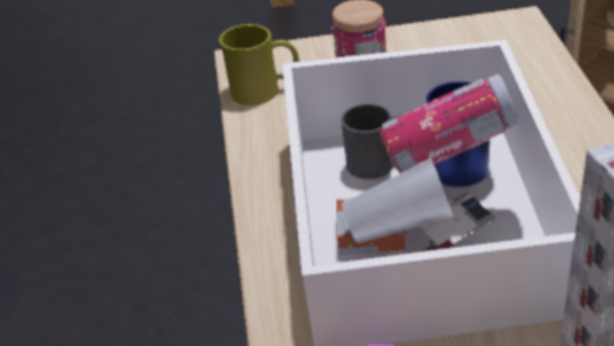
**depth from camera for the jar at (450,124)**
974mm

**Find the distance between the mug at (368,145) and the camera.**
1108mm

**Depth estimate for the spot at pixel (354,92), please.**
1184mm

